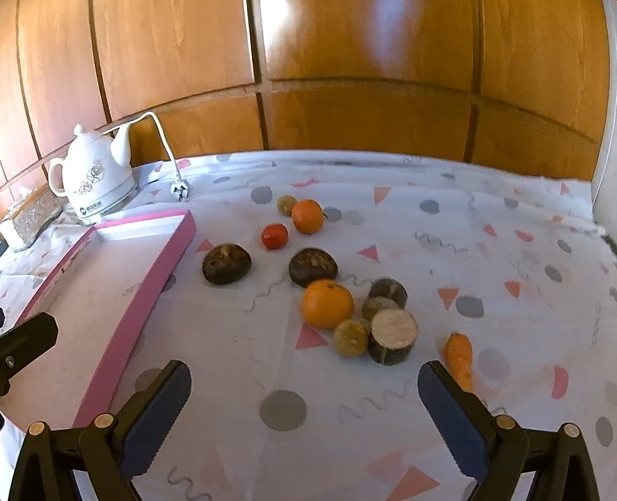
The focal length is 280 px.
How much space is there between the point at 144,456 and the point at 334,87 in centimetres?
51.6

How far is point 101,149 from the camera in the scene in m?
0.385

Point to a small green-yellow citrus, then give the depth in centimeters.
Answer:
(350,337), 18.2 centimeters

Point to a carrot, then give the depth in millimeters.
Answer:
[460,358], 166 millimeters

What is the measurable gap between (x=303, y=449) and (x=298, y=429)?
1.5 centimetres

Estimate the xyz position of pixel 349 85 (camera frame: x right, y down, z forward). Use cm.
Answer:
(7.1, -28.9, 41.7)

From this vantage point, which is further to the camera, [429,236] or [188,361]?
[429,236]

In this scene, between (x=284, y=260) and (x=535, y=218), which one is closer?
(x=284, y=260)

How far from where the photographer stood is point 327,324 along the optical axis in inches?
7.98

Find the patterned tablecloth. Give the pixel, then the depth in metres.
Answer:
[513,245], 0.292 metres

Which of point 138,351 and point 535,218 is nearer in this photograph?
point 138,351

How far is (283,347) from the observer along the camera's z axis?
0.198 metres

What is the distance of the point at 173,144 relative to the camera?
1.675 ft

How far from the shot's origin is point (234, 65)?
409 mm

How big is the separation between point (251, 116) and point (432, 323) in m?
0.455

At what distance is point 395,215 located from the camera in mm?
345

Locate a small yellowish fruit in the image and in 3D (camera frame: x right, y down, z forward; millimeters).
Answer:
(286,204), at (-28, -58, 348)

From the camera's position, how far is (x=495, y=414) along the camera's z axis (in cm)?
13.6

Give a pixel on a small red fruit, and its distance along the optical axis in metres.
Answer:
(275, 236), 0.291 metres

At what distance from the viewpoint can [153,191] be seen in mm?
470

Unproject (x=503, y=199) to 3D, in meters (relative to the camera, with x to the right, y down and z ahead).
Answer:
(0.283, -0.082, 0.329)

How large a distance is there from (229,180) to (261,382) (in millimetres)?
372
